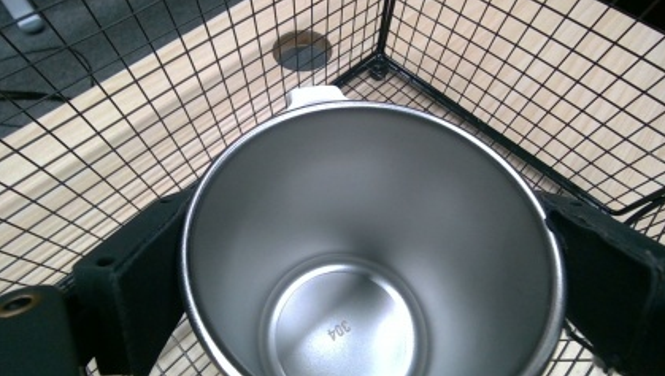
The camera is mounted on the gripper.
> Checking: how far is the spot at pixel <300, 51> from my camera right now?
Roughly 11 in from the viewpoint.
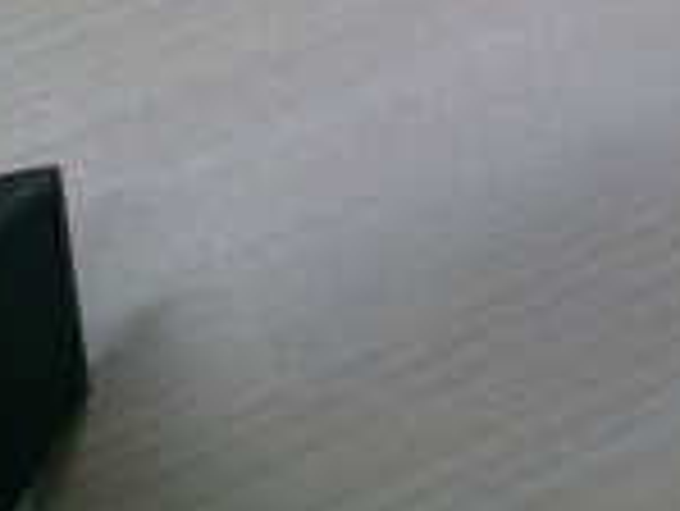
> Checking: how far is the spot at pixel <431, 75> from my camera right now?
Roughly 5 in from the viewpoint.
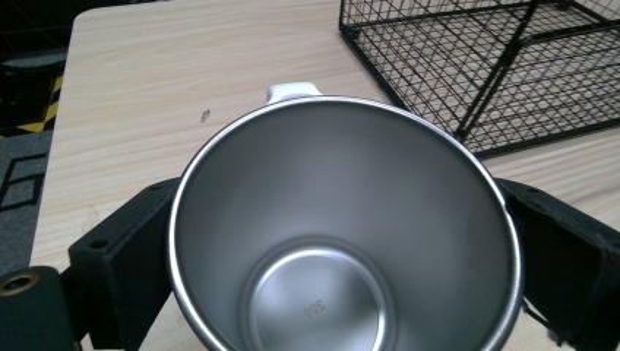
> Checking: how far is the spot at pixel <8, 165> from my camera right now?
Roughly 36 in from the viewpoint.
